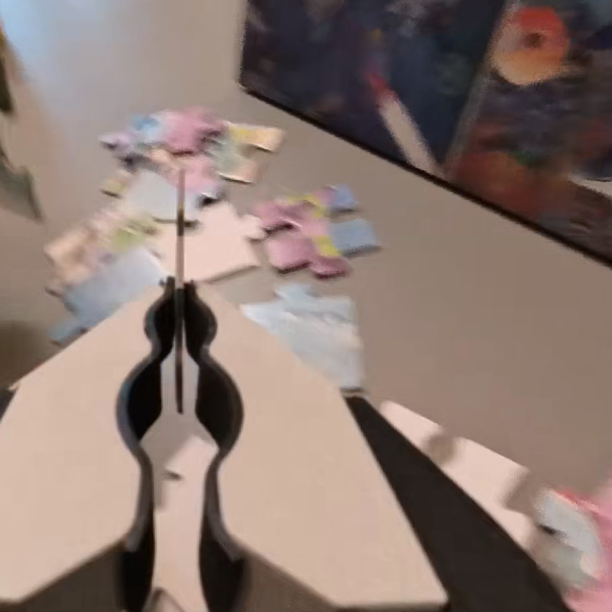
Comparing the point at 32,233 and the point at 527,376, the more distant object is the point at 32,233.
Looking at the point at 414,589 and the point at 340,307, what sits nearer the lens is the point at 414,589.
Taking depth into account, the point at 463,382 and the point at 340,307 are 2.2 in apart.
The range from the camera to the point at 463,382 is 8.7 in.
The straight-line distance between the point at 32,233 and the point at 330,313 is 6.7 in.
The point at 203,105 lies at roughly 13.8 in from the camera.
